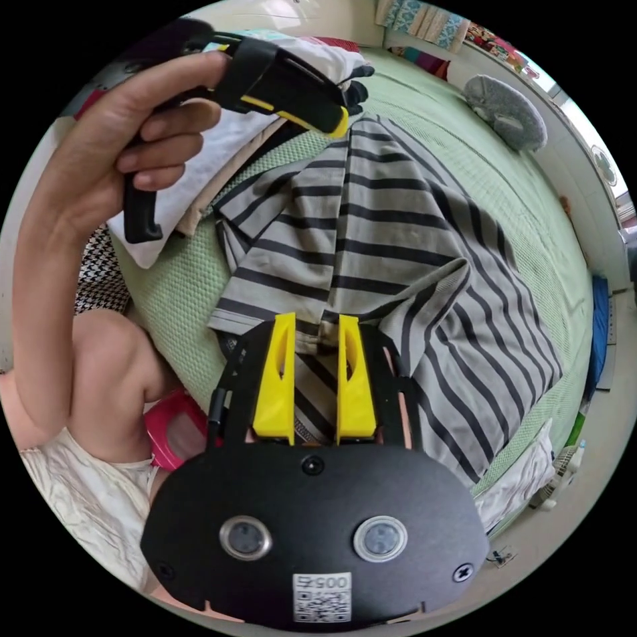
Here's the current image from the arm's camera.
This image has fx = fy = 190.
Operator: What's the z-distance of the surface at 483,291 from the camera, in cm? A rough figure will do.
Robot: It's roughly 16 cm from the lens.
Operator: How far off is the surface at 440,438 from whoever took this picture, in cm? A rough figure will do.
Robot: Close to 14 cm.
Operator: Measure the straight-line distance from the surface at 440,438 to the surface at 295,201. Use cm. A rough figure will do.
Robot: 28 cm
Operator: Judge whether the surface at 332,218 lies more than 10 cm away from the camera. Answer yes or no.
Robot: Yes
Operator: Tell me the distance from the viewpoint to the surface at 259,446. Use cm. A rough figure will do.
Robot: The surface at 259,446 sits about 5 cm away.
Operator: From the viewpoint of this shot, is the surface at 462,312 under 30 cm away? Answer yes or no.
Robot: Yes
